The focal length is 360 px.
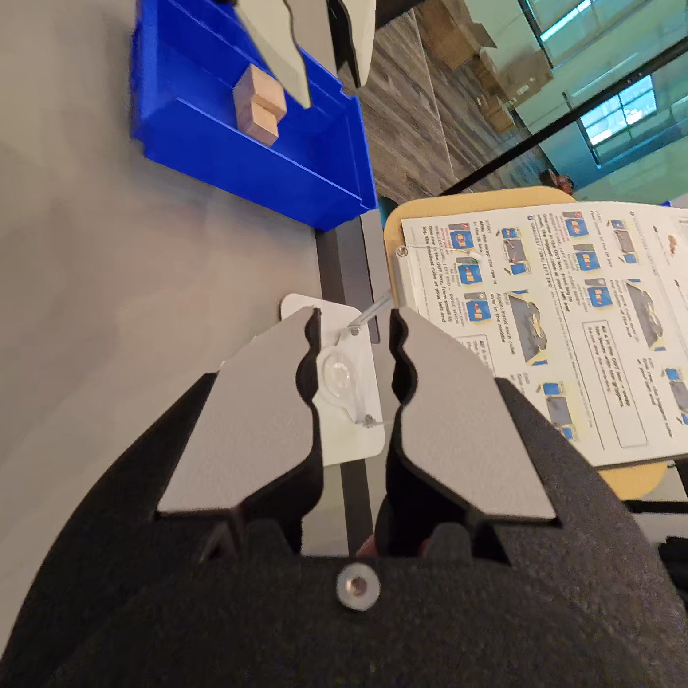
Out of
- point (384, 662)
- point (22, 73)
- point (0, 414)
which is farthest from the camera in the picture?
point (22, 73)

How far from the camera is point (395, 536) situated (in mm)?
225

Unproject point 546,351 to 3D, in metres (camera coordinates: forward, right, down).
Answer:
(0.359, 0.209, 0.007)

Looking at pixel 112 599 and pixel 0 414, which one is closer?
pixel 112 599

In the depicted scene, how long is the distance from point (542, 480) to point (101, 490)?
0.081m

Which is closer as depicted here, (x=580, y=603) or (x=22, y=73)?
(x=580, y=603)

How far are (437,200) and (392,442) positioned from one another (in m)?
0.396

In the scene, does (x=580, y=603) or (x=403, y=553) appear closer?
(x=580, y=603)

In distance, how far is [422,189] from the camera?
263.1 centimetres

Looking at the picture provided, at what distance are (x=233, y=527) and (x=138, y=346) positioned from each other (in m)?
0.328

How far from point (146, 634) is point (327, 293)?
20.03 inches

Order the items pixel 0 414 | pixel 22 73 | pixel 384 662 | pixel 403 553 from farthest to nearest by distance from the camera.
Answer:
pixel 22 73 > pixel 0 414 > pixel 403 553 > pixel 384 662

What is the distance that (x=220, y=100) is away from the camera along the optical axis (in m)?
0.499

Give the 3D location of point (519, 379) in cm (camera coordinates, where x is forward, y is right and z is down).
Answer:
(35.2, 17.7, 3.6)

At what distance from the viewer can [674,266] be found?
0.404 m

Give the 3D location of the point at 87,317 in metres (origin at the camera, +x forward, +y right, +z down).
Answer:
(0.319, -0.222, -0.023)

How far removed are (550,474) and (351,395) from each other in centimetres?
44.0

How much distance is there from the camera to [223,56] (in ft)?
1.578

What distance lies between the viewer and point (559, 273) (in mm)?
381

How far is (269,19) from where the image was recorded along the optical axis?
0.187m

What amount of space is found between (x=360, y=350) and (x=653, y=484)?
0.366m

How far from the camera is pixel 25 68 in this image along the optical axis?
0.341 meters

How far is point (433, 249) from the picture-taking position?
390 mm
